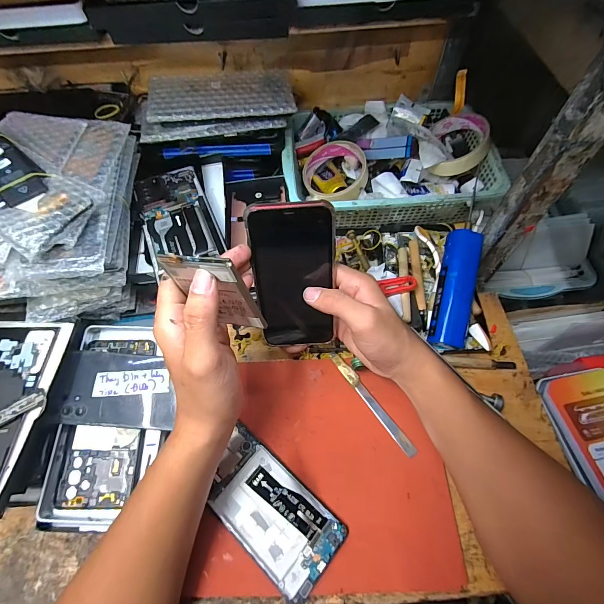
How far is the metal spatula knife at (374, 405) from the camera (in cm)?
34.9
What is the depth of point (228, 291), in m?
0.249
